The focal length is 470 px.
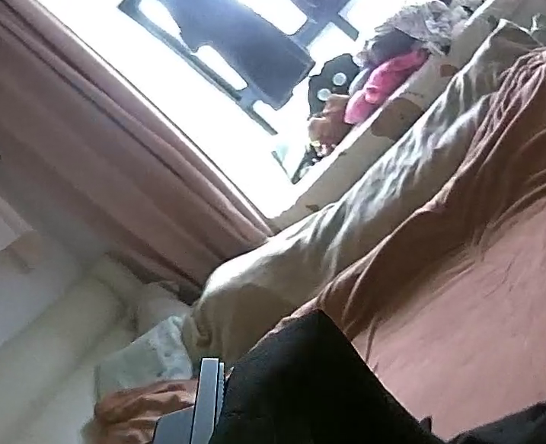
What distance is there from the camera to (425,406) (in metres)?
0.59

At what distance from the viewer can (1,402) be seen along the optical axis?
1359mm

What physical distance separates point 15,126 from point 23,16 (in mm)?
521

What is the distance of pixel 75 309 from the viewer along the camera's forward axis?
1.87 m

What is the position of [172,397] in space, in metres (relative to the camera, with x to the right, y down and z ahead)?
(-0.280, 0.495, 1.289)

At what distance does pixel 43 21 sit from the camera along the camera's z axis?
185.1 centimetres

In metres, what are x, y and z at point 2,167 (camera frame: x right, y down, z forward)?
(-1.254, -0.281, 2.020)

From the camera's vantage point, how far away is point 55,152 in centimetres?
195.6

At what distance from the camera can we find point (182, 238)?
6.352 feet

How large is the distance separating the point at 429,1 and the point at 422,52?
0.22 m

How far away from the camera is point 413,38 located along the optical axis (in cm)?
174.7

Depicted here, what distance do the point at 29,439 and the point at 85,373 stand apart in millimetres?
372

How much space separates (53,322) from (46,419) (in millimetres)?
460

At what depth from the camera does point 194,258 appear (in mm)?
1942
